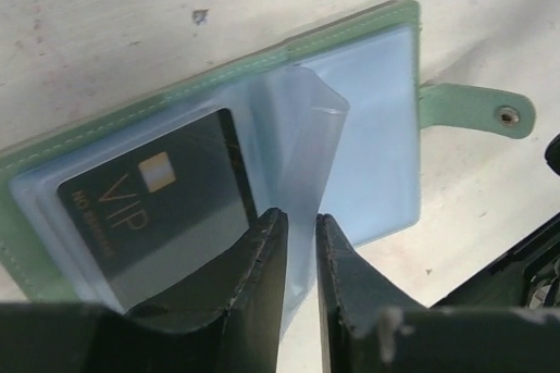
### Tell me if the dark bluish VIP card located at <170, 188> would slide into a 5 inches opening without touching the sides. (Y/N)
Y

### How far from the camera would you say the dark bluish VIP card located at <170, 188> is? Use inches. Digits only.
5.6

